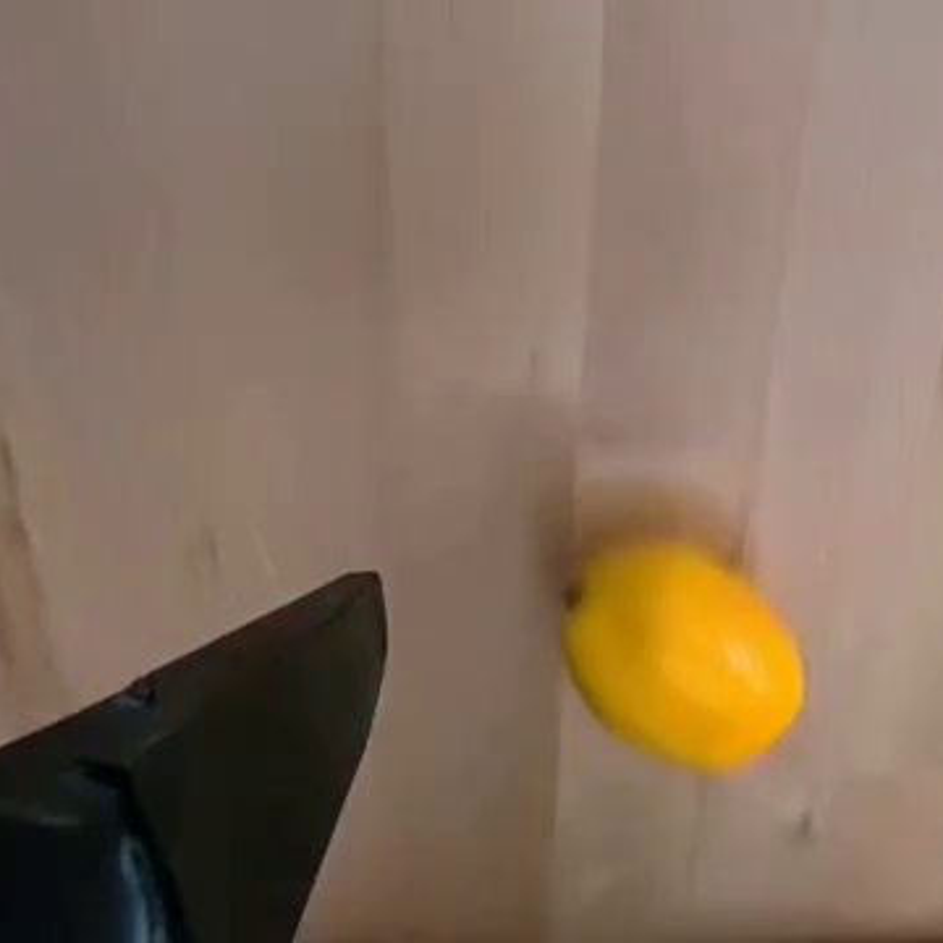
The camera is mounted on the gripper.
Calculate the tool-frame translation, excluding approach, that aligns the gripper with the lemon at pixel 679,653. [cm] right by 0.8, down by 5.5
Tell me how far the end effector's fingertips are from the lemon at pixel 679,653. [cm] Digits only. 9.7
